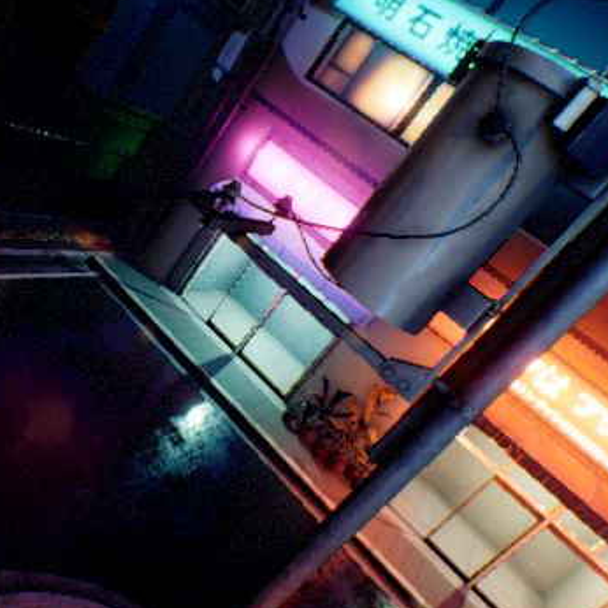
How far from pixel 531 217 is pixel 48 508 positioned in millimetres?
11090

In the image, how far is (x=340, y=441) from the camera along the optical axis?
13827mm

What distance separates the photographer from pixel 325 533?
13.2ft

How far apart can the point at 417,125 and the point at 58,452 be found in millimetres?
10539

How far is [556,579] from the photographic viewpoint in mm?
16015

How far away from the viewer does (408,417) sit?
398cm

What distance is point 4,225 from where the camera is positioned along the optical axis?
12560 millimetres

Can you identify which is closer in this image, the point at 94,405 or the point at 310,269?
the point at 94,405

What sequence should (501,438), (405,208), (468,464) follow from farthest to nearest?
(468,464) > (501,438) > (405,208)

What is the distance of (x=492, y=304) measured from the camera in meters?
3.62

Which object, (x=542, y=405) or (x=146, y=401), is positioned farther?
(x=542, y=405)

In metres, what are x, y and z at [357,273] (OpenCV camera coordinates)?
(0.30, -0.20, 3.53)

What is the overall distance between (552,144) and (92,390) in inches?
369

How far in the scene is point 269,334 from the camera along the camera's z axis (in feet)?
59.6

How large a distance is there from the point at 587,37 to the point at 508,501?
1126cm

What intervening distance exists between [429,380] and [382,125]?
37.0 feet

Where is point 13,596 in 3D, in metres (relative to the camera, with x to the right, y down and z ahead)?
(-3.44, 3.45, 6.26)

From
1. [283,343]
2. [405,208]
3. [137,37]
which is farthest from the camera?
[137,37]

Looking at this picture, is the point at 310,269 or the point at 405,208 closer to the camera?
the point at 405,208

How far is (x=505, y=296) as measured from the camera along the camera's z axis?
3.60 meters

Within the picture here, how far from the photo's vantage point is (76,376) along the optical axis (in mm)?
10415

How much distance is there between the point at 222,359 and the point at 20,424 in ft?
21.5

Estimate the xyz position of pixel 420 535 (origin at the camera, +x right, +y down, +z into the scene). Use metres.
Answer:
(2.59, 5.41, 14.23)
